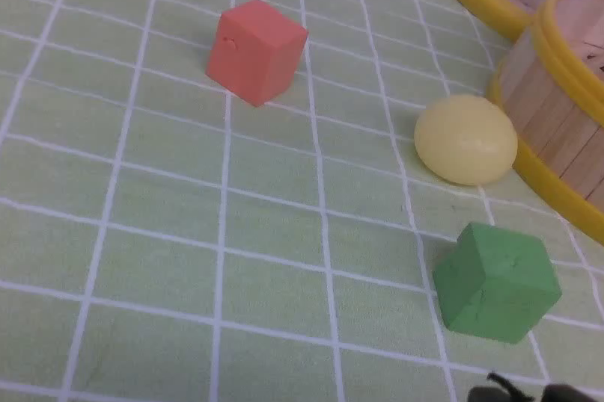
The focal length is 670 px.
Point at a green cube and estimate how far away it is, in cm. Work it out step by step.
Pixel: (495, 280)
Endpoints: (434, 270), (559, 297)
Size in pixels = sqrt((559 - 434)^2 + (297 - 270)^2) = 128 px
Real size ≈ 5.3 cm
Distance = focal length * real size / size in pixels = 670 * 5.3 / 128 = 27.7 cm
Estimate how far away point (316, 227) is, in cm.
30.9
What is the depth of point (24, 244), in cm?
25.0
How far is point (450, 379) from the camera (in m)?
0.271
